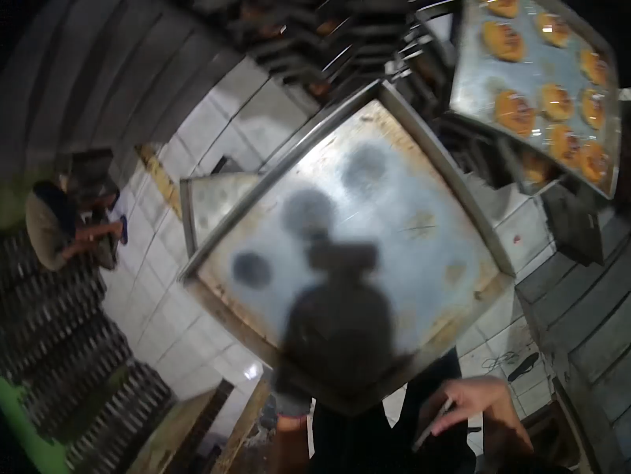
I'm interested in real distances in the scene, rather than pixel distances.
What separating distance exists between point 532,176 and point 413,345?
0.436m

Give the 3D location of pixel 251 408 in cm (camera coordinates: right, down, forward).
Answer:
(-28.2, 69.9, 80.9)

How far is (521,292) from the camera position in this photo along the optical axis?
2.791ft

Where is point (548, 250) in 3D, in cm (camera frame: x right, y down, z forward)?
(115.1, 6.2, 81.0)

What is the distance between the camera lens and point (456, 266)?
413 millimetres

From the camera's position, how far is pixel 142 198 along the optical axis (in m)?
1.308

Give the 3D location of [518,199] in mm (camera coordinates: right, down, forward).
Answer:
(894, -173, 805)

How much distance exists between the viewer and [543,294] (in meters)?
0.703

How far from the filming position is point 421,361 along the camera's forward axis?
0.414 metres

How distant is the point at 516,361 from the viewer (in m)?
1.041

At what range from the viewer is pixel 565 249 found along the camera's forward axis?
2.792 feet

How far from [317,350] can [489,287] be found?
363 millimetres

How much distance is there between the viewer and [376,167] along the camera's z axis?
378 mm

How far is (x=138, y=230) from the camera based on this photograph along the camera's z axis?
54.73 inches
